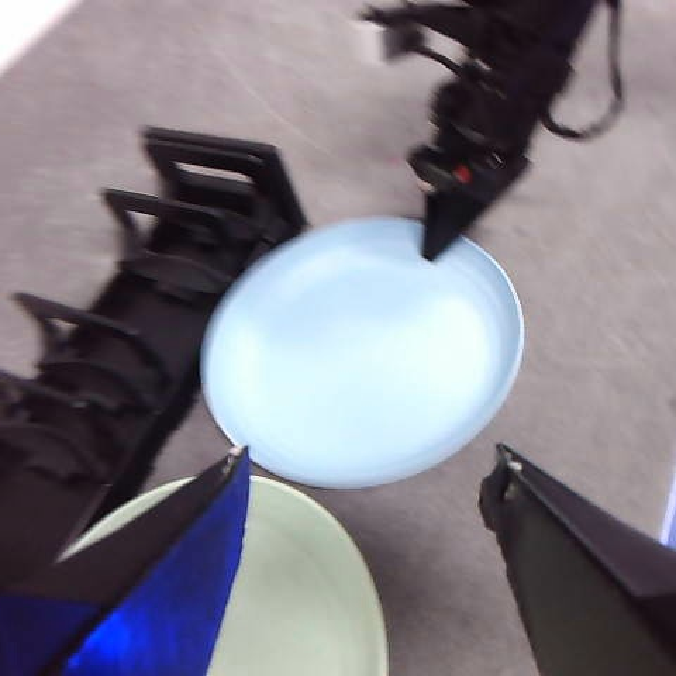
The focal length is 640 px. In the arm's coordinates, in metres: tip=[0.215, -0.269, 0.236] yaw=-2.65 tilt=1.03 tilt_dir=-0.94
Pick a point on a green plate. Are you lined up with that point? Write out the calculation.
Green plate: at (302, 611)
Spot straight below the gripper: (485, 674)
Error right in the image ≈ -0.092 m
Error up in the image ≈ 0.032 m
Image right, in the arm's axes = (cos(yaw), sin(yaw)) = (cos(-2.65), sin(-2.65)) = (-0.882, -0.472)
Image up, in the arm's axes = (-sin(yaw), cos(yaw)) = (0.472, -0.882)
Move = error right × image right + error up × image up = -0.092 × (-0.882, -0.472) + 0.032 × (0.472, -0.882) = (0.096, 0.015) m
Target = tip + move = (0.215, -0.269) + (0.096, 0.015) = (0.311, -0.254) m
Distance to move = √(0.096² + 0.015²) = 0.097 m
Lined up (within 0.02 m)? 0.097 ≥ 0.02, so no
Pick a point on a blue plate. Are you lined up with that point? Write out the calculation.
Blue plate: at (358, 358)
Spot straight below the gripper: (485, 674)
Error right in the image ≈ -0.059 m
Error up in the image ≈ 0.186 m
Image right, in the arm's axes = (cos(yaw), sin(yaw)) = (cos(-2.65), sin(-2.65)) = (-0.882, -0.472)
Image up, in the arm's axes = (-sin(yaw), cos(yaw)) = (0.472, -0.882)
Move = error right × image right + error up × image up = -0.059 × (-0.882, -0.472) + 0.186 × (0.472, -0.882) = (0.140, -0.136) m
Target = tip + move = (0.215, -0.269) + (0.140, -0.136) = (0.355, -0.405) m
Distance to move = √(0.140² + (-0.136)²) = 0.195 m
Lined up (within 0.02 m)? 0.195 ≥ 0.02, so no
